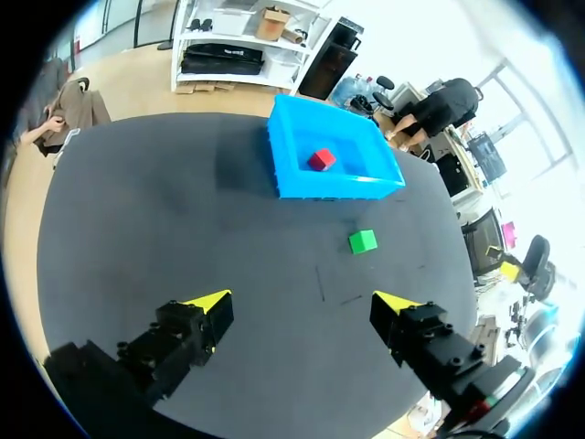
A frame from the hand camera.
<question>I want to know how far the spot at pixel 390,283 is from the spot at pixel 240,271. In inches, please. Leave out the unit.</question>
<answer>10.0</answer>
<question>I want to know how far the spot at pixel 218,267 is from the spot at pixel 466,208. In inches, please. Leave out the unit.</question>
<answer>125.9</answer>
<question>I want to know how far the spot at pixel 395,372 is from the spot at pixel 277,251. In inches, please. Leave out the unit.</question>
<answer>12.3</answer>
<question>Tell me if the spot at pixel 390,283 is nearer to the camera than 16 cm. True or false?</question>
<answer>false</answer>
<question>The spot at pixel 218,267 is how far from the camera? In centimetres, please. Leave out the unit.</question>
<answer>20.7</answer>
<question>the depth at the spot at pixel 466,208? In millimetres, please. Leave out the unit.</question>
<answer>2085</answer>
